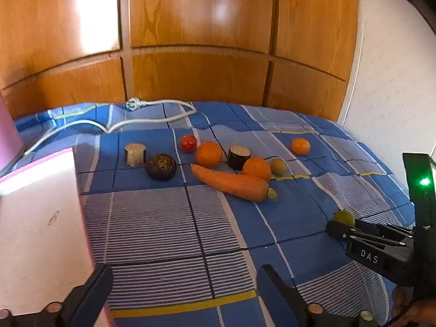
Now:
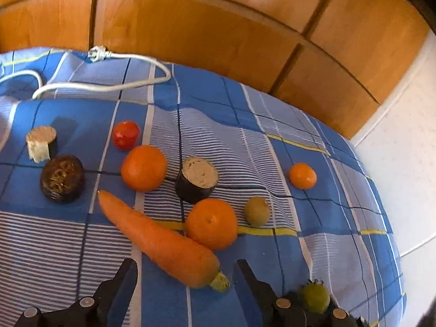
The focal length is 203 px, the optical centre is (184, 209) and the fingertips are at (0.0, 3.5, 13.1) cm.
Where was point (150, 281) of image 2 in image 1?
[233, 204]
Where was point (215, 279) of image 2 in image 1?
[268, 191]
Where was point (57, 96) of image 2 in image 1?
[123, 131]
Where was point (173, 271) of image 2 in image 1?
[245, 194]
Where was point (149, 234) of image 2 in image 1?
[227, 177]
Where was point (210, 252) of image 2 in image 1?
[261, 179]
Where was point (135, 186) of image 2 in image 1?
[208, 164]
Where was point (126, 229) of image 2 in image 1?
[212, 179]
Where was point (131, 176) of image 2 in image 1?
[205, 158]
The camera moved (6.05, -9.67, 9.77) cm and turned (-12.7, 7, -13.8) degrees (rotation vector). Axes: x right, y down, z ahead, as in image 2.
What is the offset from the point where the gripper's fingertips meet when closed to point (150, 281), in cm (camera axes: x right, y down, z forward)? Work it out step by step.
In image 1: (233, 204)
Lens distortion: small
Without the rotation = (233, 204) rotated by (12.7, -7, 13.8) degrees = (214, 168)
Shift in y = 168 - 281 = -113 px
Pixels from centre = 168 - 209 = -41 px
Depth = (focal length × move down - pixels from centre × move ahead) / shift = (203 × (-9.67) - (-41) × 9.77) / (-113) = (-1963.01 - (-400.57)) / (-113) = -1562.44 / (-113) = 13.8 cm
Right of the camera ≈ -2.4 cm
Down from the camera ≈ 5.2 cm
Offset = (right, down, depth) - fingertips = (-2.4, 5.2, 13.8) - (0.0, 3.5, 13.1) = (-2.4, 1.7, 0.7) cm
Between the fingers? no
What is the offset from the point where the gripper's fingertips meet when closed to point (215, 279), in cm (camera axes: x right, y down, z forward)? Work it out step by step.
In image 1: (268, 191)
Lens distortion: small
Without the rotation = (268, 191) rotated by (12.7, -7, 13.8) degrees = (250, 164)
Shift in y = 164 - 279 = -115 px
Pixels from centre = 164 - 209 = -45 px
Depth = (focal length × move down - pixels from centre × move ahead) / shift = (203 × (-9.67) - (-45) × 9.77) / (-115) = (-1963.01 - (-439.65)) / (-115) = -1523.36 / (-115) = 13.2 cm
Right of the camera ≈ 2.1 cm
Down from the camera ≈ 4.8 cm
Offset = (right, down, depth) - fingertips = (2.1, 4.8, 13.2) - (0.0, 3.5, 13.1) = (2.1, 1.3, 0.1) cm
Between the fingers? maybe
